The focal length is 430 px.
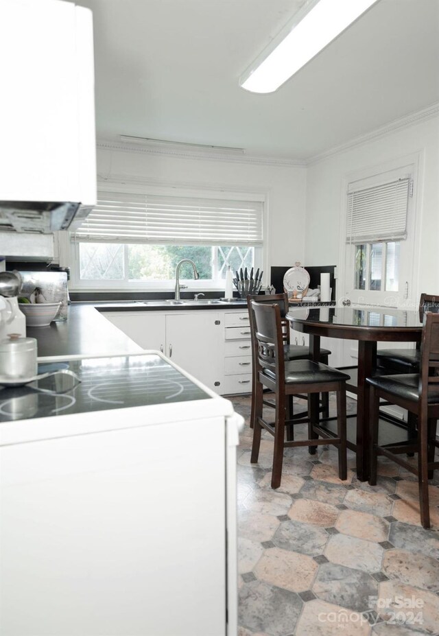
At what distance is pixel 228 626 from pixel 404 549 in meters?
1.15

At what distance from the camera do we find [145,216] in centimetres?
430

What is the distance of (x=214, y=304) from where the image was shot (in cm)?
402

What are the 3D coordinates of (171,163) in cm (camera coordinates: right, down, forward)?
(-48, -155, 430)

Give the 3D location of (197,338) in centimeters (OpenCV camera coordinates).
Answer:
(-21, 19, 398)

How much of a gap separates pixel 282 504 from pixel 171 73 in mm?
2656

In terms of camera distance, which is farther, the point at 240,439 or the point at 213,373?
the point at 213,373

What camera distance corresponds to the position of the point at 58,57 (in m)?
0.93

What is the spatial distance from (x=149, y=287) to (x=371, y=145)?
98.6 inches

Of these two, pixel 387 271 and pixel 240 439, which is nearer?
pixel 240 439

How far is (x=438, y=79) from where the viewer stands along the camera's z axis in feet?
9.20

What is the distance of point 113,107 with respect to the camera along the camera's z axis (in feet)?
10.6

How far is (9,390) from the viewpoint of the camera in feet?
3.59

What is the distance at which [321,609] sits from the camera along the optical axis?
153 cm

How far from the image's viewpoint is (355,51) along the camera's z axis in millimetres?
2443

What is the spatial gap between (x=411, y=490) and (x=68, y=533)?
6.90ft

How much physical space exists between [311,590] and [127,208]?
3575mm

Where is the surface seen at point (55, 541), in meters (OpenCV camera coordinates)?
(-0.33, 0.46, 0.88)

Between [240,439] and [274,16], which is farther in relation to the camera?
[240,439]

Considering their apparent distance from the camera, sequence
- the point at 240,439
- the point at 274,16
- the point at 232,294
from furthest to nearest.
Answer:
the point at 232,294 > the point at 240,439 > the point at 274,16

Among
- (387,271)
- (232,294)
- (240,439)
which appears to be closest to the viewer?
(240,439)

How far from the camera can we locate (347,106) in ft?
10.6

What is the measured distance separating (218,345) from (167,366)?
269cm
